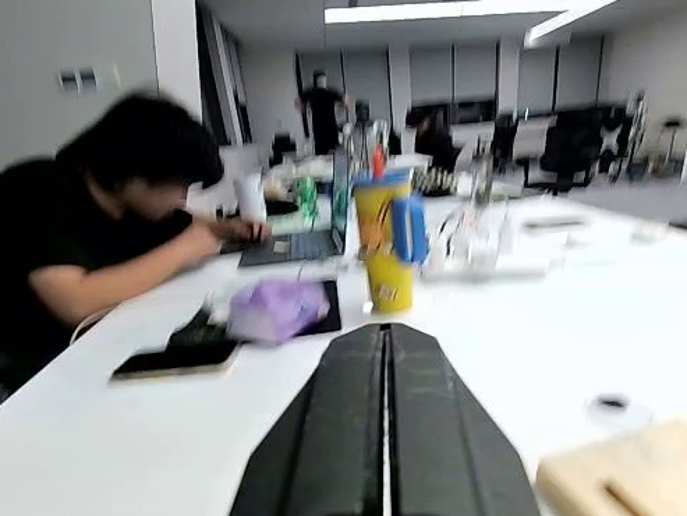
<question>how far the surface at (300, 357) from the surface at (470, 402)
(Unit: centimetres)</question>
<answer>48 cm</answer>
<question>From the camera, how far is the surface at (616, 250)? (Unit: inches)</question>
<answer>31 in</answer>
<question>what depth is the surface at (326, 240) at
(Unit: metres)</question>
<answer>1.09 m</answer>
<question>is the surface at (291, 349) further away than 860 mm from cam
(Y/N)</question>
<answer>N</answer>
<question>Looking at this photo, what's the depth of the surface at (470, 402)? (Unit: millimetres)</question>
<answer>64 mm</answer>
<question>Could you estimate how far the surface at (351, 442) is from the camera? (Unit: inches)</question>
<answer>2 in</answer>
